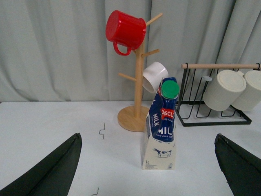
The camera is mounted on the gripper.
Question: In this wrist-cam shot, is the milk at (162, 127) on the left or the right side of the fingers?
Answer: Right

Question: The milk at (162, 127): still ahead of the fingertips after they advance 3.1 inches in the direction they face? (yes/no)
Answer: Yes

